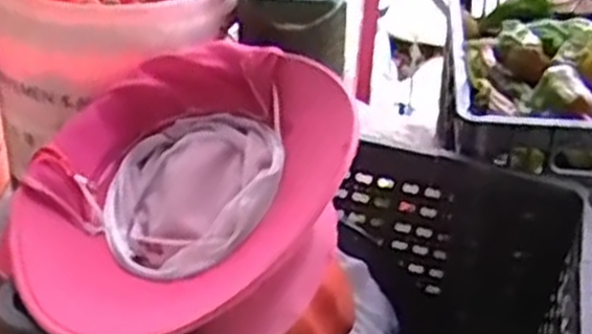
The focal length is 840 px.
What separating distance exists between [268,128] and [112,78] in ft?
0.68

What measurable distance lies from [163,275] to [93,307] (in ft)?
0.23

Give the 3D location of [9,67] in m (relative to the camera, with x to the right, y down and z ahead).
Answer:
(-0.314, -0.109, 0.948)

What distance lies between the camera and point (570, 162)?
970mm

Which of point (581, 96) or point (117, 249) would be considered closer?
point (117, 249)

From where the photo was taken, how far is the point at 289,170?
0.76 meters

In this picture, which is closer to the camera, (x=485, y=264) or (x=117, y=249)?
(x=117, y=249)

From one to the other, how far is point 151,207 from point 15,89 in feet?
0.89

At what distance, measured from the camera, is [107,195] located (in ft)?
2.65

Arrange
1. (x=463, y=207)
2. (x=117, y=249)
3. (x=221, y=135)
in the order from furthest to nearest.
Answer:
1. (x=463, y=207)
2. (x=221, y=135)
3. (x=117, y=249)

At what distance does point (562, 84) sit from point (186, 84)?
0.48 metres

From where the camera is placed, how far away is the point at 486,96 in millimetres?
1027

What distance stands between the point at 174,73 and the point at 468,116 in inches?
12.71

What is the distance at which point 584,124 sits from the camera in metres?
0.92

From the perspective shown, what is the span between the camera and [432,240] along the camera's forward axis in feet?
3.19

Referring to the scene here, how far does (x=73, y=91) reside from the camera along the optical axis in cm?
93.9

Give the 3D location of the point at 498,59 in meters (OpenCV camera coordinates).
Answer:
(0.281, -0.150, 1.148)

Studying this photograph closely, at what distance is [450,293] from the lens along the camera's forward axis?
3.277ft

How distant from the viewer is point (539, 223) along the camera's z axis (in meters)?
0.92

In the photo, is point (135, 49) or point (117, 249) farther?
point (135, 49)

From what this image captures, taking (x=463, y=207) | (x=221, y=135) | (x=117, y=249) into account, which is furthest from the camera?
(x=463, y=207)

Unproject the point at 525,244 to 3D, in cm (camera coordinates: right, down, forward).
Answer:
(26.2, 8.8, 93.7)

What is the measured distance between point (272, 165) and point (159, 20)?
236 millimetres
